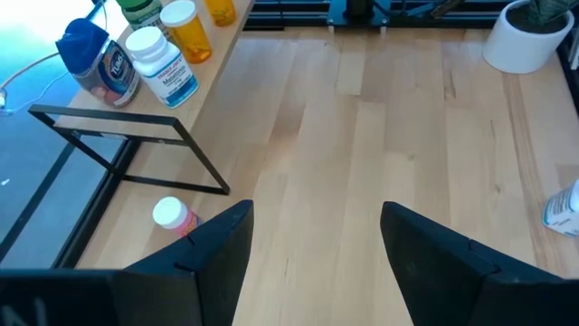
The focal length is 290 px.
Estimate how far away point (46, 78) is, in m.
1.978
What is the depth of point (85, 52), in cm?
31.1
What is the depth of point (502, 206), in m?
0.391
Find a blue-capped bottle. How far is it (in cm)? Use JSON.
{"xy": [97, 62], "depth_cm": 32.0}
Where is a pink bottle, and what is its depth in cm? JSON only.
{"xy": [175, 217], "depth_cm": 36.4}
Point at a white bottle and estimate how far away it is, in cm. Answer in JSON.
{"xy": [159, 63], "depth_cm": 31.0}
